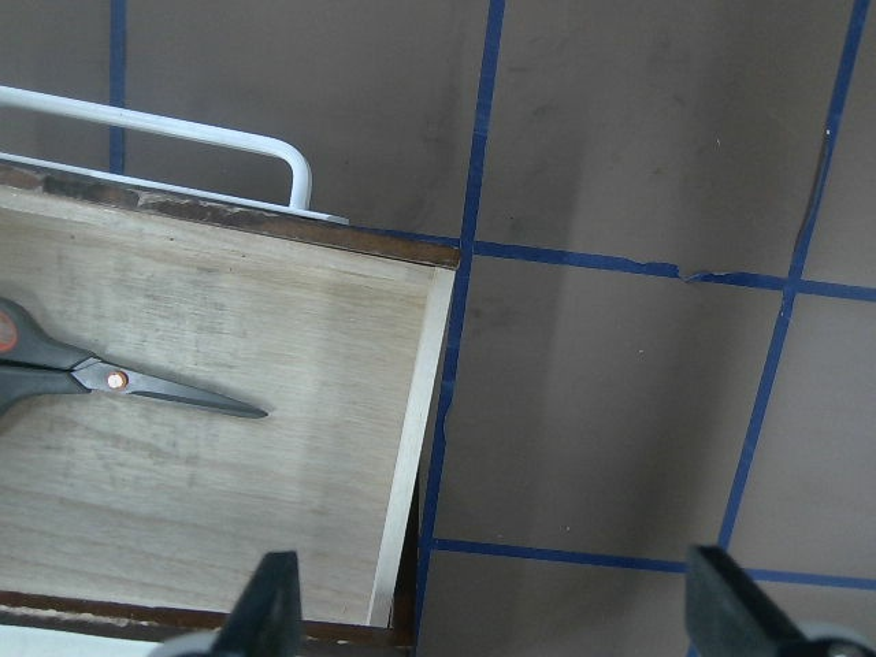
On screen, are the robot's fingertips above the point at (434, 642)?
Yes.
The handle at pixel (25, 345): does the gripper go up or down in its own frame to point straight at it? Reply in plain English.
In the tool frame, the vertical direction toward the handle at pixel (25, 345) is up.
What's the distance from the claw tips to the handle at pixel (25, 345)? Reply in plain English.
Measured from the fingertips, the handle at pixel (25, 345) is 28.9 cm away.
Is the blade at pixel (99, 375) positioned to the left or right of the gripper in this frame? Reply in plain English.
In the photo, the blade at pixel (99, 375) is found to the left of the gripper.
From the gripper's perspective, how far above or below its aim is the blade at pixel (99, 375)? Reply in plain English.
In the gripper's frame, the blade at pixel (99, 375) sits relative to its pointing line, up or down, at 1.7 cm up.
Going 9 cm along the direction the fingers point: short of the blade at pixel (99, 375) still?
yes
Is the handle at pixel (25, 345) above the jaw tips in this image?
Yes.
